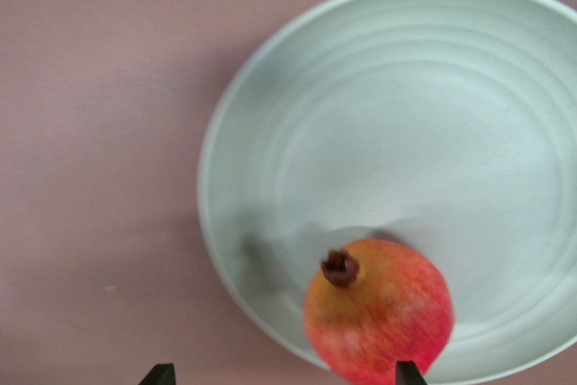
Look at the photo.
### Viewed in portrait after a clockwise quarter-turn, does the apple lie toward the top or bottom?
Bottom

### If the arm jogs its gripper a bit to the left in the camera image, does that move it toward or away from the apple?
Away from

